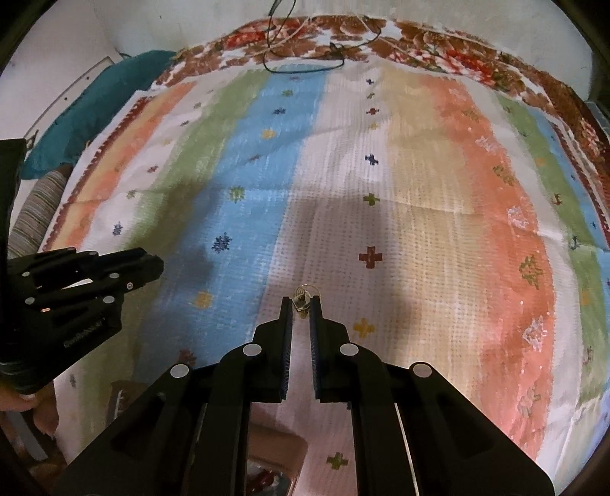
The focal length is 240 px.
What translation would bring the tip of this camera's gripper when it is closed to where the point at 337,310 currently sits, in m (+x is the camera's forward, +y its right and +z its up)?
(0.048, 0.024, -0.011)

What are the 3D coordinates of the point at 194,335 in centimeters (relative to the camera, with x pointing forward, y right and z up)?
(18.3, -9.8, -7.7)

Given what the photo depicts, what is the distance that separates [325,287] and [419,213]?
0.376 ft

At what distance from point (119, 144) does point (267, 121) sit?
39.8cm

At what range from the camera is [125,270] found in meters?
0.122

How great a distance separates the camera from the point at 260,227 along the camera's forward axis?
22.2 cm

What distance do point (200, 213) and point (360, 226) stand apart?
172 millimetres

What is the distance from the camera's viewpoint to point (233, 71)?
0.442 meters

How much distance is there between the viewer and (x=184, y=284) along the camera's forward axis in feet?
0.678

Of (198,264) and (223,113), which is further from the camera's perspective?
(223,113)

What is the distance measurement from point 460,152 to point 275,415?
13.90 inches

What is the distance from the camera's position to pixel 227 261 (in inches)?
8.33

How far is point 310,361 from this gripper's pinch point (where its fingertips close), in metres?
0.058

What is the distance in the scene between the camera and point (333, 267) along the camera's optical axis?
19.3 centimetres

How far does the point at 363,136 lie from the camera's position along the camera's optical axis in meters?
0.258

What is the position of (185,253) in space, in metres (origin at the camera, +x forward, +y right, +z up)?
(0.222, -0.124, -0.005)

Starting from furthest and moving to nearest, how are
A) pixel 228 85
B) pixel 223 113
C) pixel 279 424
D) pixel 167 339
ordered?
pixel 228 85
pixel 223 113
pixel 167 339
pixel 279 424

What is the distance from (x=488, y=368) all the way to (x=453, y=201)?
0.168 meters

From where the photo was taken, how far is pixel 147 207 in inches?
10.32

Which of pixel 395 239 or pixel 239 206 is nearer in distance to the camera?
pixel 395 239

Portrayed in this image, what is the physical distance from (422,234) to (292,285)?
12.5 cm

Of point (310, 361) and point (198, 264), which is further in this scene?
point (198, 264)

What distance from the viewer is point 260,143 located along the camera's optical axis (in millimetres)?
282

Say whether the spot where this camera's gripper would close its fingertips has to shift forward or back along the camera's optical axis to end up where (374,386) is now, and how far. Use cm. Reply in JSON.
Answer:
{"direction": "back", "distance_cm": 6.9}

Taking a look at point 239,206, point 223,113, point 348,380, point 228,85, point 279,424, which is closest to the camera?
point 348,380

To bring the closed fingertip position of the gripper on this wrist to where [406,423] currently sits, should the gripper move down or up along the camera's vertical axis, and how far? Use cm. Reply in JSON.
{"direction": "down", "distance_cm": 1.9}

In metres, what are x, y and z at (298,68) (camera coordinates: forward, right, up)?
(0.395, -0.014, 0.388)
